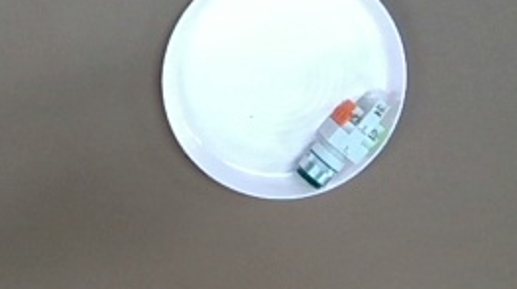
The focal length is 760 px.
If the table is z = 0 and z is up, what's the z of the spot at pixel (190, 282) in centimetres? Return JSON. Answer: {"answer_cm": 0.0}
